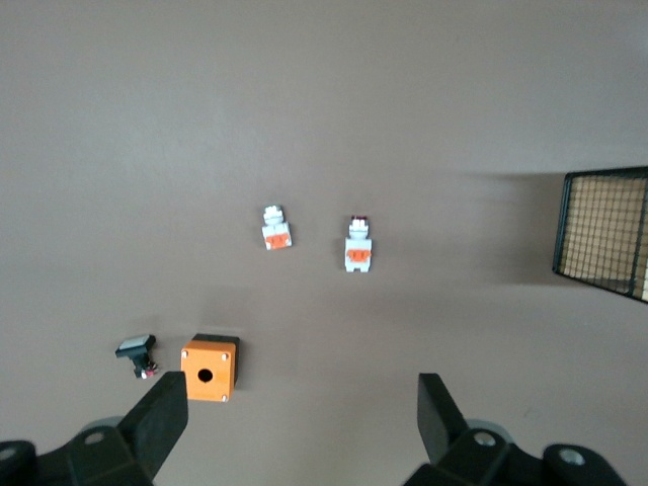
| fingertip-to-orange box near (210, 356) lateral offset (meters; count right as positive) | -0.16 |
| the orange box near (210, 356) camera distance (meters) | 0.56 |
